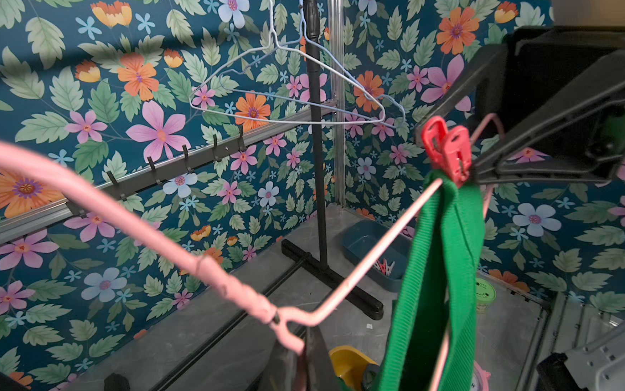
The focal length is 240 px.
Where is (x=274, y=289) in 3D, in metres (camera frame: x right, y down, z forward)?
(-0.119, 0.271, 0.730)

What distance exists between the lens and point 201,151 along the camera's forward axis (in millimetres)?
594

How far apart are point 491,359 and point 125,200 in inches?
35.45

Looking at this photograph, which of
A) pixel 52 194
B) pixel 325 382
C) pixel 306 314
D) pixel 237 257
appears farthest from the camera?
pixel 237 257

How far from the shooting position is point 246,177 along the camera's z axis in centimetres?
74.4

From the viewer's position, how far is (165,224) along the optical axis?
0.616 meters

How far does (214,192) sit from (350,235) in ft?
1.553

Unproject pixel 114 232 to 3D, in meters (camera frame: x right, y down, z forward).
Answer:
(-0.466, 0.080, 0.540)

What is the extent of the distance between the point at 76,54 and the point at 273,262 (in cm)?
68.5

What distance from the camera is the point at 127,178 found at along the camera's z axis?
1.652 ft

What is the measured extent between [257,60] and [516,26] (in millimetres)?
578

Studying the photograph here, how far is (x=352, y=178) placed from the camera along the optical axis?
103.3 cm

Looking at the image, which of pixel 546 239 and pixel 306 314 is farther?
pixel 546 239

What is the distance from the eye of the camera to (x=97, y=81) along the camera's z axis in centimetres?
44.6

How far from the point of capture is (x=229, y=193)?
2.368 ft

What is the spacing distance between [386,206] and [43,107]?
3.195 ft

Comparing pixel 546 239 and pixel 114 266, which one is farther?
pixel 546 239

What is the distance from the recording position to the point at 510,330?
59.4 centimetres

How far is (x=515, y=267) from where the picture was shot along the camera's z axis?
2.323ft

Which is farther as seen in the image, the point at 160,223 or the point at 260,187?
the point at 260,187

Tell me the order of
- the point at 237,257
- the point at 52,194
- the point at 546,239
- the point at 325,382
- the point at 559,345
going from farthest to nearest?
the point at 237,257 > the point at 546,239 > the point at 559,345 > the point at 52,194 > the point at 325,382

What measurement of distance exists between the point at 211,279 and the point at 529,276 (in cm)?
91.8

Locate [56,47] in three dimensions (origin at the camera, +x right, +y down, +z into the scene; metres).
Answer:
(-0.448, -0.242, 0.400)
